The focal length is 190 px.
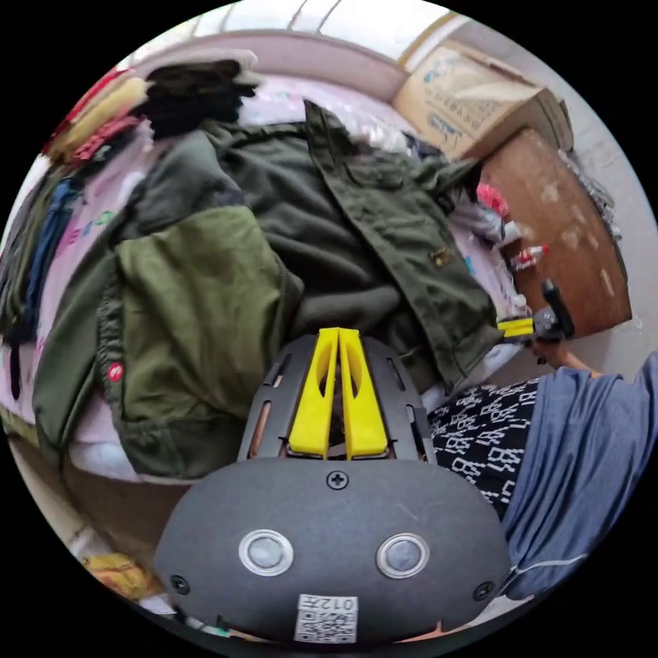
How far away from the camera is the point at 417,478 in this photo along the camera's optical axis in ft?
0.149

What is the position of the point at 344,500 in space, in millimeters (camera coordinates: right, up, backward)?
(3, -46, -42)

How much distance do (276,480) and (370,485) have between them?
27mm

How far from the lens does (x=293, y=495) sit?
0.042 m

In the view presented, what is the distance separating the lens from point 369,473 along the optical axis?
4.8cm

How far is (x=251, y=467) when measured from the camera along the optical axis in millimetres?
48

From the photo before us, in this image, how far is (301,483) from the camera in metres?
0.045

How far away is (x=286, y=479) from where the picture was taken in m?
0.046

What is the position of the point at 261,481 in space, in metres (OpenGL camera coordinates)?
(-0.021, -0.043, -0.045)

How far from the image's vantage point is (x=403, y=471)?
48 mm

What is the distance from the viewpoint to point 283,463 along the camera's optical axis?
0.164 ft

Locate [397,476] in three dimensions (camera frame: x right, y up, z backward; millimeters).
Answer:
(20, -42, -47)

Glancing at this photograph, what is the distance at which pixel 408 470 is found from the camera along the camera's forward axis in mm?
48
